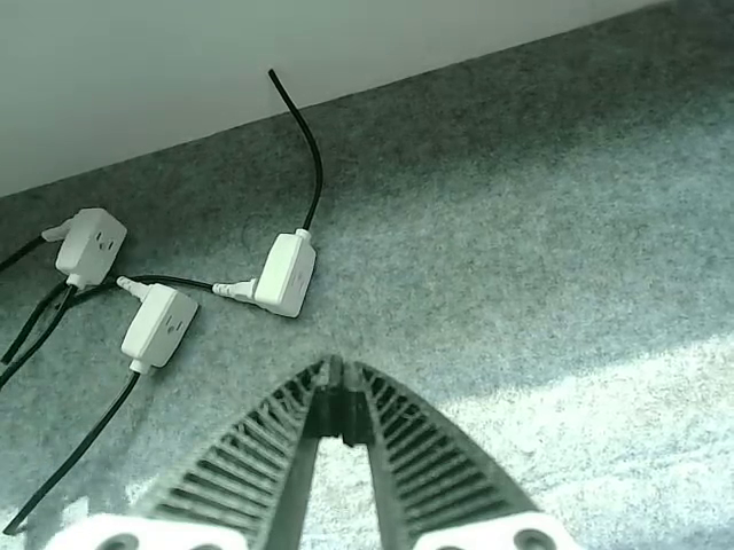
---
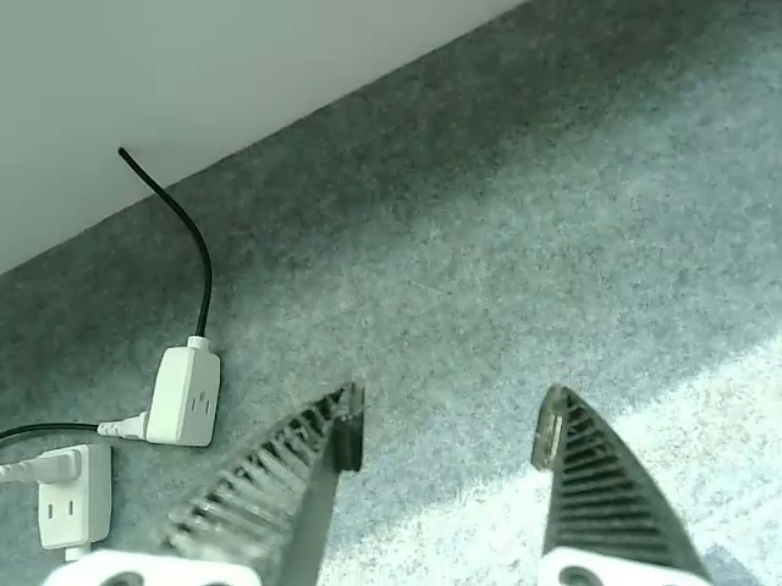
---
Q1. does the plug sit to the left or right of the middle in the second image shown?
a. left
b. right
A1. a

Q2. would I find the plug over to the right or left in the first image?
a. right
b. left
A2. b

